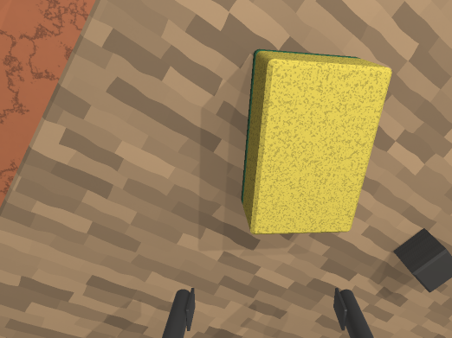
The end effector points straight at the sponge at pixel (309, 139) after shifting 2.0 centimetres to the right and 8.4 centimetres up.
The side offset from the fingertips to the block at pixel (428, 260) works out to 10.8 centimetres to the right.
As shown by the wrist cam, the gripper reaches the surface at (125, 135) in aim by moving up.
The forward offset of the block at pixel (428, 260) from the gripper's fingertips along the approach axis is 4.2 centimetres.
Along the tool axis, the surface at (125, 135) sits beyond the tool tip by 2.3 centimetres.
